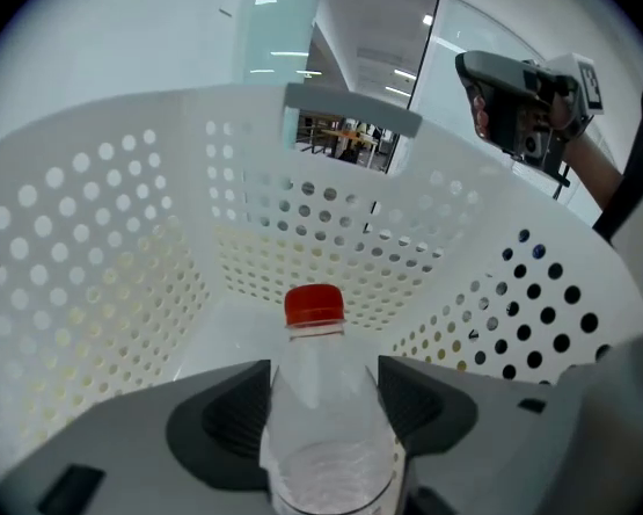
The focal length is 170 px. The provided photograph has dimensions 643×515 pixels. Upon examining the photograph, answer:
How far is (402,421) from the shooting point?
2.26 inches

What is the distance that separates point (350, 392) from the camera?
2.51 inches

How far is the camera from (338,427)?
5.4 cm

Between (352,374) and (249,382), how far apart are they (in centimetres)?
4.7

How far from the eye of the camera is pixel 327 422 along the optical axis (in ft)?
0.180

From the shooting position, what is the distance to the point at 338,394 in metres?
0.062

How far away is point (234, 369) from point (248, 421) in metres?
0.026

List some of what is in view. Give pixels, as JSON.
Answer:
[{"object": "white perforated basket", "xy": [107, 267]}, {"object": "clear plastic bottle", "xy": [331, 452]}, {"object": "red cap", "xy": [315, 306]}]

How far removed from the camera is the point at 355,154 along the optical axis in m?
3.049

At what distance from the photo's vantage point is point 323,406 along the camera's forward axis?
0.193 ft

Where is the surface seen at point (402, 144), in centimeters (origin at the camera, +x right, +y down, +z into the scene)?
(65.7, -94.2, 124.7)

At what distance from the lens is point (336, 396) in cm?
6.2

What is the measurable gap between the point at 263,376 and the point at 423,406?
7.3cm

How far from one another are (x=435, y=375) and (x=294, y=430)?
0.213 feet

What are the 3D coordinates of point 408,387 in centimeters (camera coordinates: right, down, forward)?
(3.8, 5.6, 5.9)
